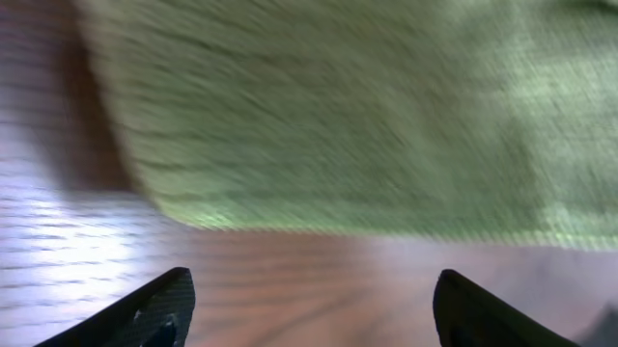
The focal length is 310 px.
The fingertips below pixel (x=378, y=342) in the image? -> No
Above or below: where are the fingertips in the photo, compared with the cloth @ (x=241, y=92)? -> Below
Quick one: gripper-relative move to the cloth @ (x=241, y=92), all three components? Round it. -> Left by 2 cm, up by 5 cm, forward by 3 cm
